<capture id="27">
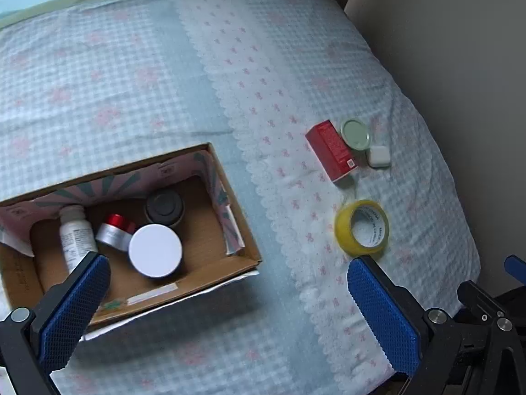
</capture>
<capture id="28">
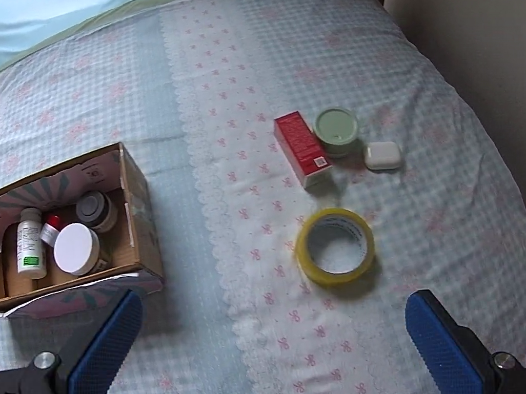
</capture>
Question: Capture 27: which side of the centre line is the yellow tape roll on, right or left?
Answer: right

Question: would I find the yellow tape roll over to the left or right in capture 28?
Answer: right

